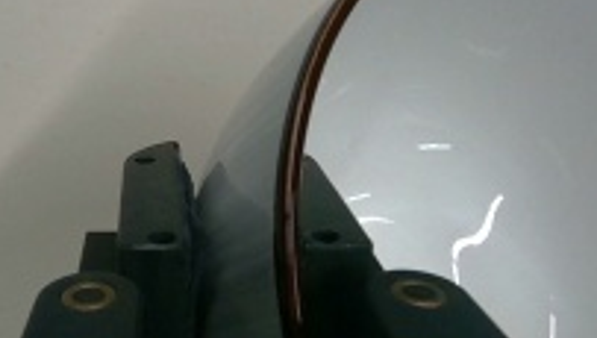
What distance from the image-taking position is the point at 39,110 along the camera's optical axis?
153 mm

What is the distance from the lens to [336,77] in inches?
5.88

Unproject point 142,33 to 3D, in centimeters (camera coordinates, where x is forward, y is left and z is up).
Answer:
(17.2, 4.2, 3.7)

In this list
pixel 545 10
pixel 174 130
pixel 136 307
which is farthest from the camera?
pixel 174 130

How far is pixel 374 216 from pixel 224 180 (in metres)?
0.08

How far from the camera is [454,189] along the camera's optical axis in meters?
0.17

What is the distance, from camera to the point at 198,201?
0.11 metres

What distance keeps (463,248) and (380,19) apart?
0.07m

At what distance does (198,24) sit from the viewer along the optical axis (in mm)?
180

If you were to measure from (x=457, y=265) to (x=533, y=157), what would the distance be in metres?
0.03

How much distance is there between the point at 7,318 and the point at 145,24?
86mm

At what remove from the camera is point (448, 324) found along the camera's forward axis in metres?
0.07

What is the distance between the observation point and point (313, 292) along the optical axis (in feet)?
0.27

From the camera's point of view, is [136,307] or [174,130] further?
[174,130]

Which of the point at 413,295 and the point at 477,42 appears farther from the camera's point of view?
the point at 477,42

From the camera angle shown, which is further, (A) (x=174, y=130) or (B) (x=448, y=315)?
(A) (x=174, y=130)

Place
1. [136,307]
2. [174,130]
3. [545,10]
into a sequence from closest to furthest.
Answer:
[136,307] → [545,10] → [174,130]

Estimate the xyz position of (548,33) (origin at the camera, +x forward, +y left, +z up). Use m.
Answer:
(0.149, -0.051, 0.028)

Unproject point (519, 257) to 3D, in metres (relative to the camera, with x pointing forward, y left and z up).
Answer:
(0.170, -0.053, -0.022)

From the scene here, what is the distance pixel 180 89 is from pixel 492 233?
0.288 ft

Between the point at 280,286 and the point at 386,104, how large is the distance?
8.6 cm

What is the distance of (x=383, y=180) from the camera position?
0.17 meters

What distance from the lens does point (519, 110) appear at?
15.9cm
